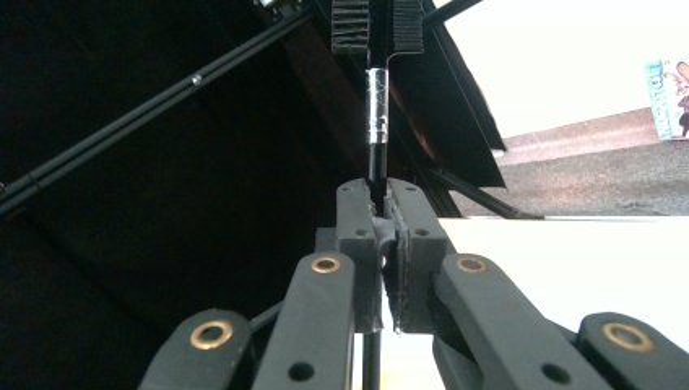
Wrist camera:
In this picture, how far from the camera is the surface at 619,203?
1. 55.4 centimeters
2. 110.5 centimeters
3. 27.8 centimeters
2
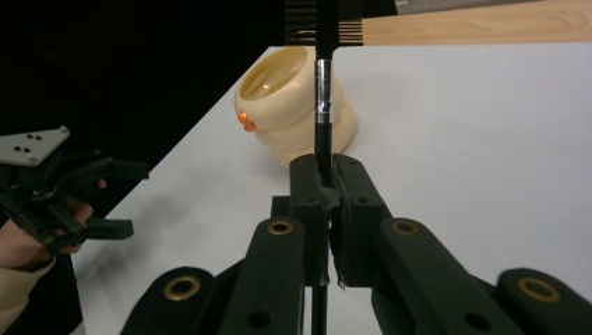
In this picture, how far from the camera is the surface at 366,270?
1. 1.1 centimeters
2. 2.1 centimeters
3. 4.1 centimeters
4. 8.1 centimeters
4
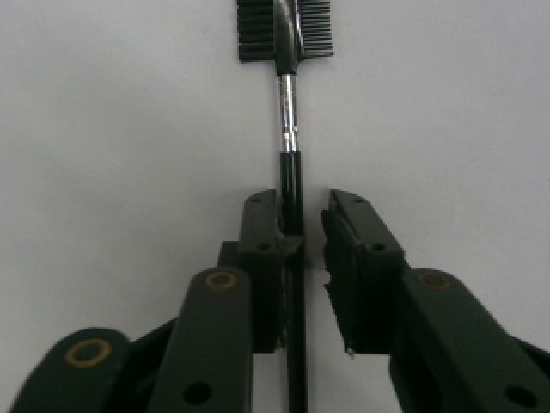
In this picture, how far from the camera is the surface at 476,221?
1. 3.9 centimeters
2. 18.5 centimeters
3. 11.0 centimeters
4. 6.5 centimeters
3
